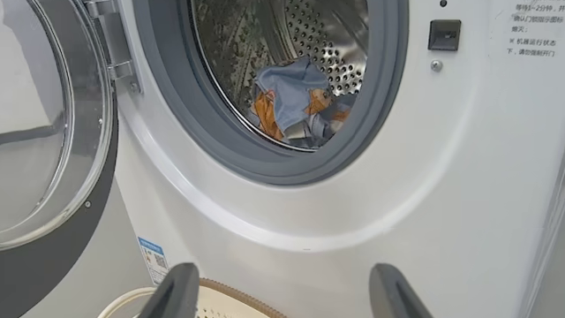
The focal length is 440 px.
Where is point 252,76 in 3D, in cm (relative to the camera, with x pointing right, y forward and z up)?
(-4.3, 61.0, 11.2)

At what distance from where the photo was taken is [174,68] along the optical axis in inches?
20.81

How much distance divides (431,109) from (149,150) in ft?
1.219

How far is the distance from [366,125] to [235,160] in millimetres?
184

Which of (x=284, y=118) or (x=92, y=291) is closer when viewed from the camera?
(x=284, y=118)

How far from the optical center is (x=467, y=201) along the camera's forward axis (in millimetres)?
345

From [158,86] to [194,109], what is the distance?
5.2 cm

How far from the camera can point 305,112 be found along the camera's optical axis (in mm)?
558

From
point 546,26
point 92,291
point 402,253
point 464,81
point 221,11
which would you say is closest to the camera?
point 546,26

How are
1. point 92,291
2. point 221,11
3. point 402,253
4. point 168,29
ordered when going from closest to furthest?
1. point 402,253
2. point 168,29
3. point 221,11
4. point 92,291

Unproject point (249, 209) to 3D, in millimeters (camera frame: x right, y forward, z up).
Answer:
(-42, 533, -62)

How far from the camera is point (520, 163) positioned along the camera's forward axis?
1.020 ft

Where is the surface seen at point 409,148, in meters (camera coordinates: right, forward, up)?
(0.107, 0.377, 0.008)

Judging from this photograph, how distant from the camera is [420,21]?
0.332 m

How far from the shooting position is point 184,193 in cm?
57.0

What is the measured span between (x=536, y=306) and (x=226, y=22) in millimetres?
633

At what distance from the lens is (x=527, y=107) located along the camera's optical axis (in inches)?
11.63

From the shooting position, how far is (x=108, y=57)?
1.670ft

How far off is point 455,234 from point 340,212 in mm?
123

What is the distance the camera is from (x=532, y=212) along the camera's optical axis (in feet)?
1.044

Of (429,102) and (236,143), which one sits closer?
(429,102)

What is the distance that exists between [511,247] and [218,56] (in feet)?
1.358

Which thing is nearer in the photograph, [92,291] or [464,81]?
[464,81]
